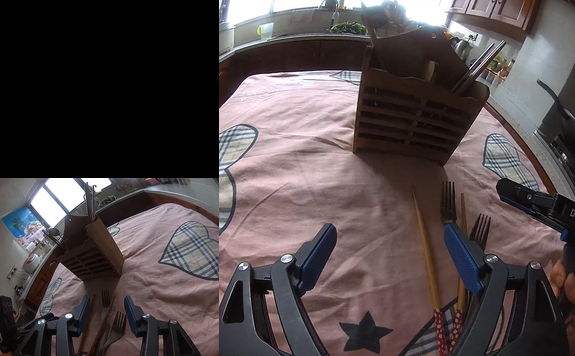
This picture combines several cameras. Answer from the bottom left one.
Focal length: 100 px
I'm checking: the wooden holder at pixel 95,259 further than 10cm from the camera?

Yep

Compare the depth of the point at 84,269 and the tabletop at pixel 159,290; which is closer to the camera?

tabletop at pixel 159,290

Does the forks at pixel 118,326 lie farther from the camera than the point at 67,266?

Nope

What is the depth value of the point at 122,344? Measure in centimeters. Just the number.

11.8

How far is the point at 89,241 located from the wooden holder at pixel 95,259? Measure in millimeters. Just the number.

49

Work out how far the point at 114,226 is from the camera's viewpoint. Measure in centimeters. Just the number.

47.6

